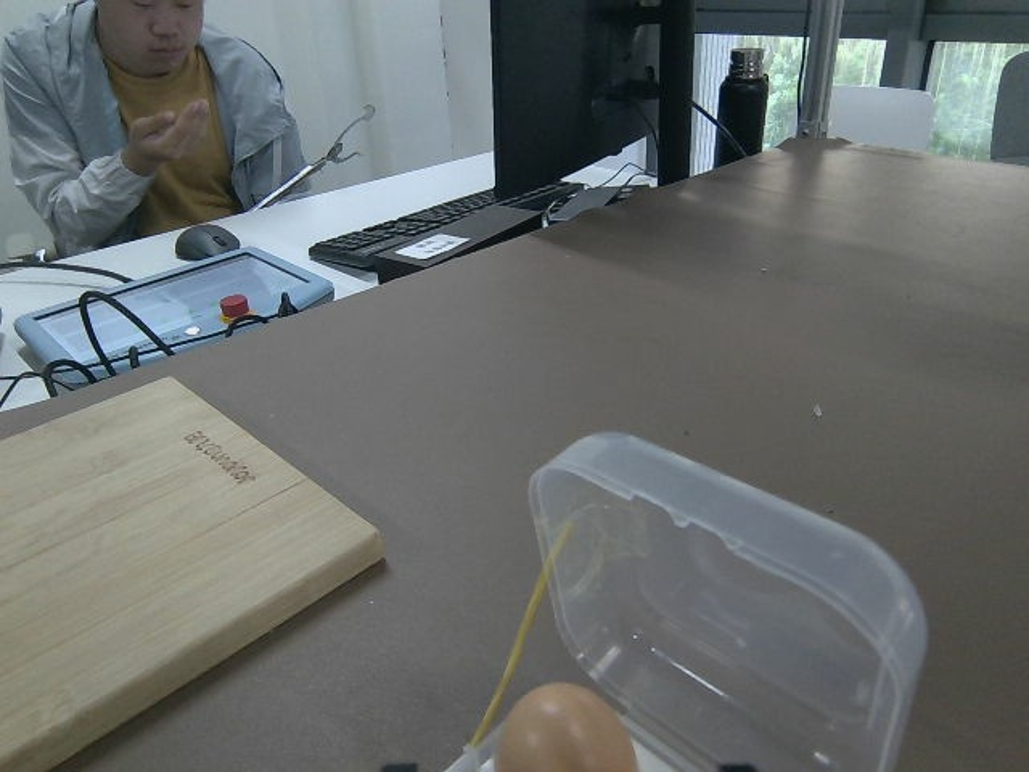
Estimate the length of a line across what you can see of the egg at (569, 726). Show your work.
Actual size ~ 3.6 cm
Edge pixels: (502, 726), (624, 726)
Apparent size = 624 - 502 = 122 px
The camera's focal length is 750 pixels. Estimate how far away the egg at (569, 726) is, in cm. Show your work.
Distance from the camera = focal length * actual size / apparent size = 750 * 3.6 / 122 = 22.1 cm
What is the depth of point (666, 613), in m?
0.254
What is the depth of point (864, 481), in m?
0.397
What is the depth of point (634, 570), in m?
0.243
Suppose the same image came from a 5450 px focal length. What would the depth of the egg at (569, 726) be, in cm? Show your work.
Distance from the camera = focal length * actual size / apparent size = 5450 * 3.6 / 122 = 160.8 cm
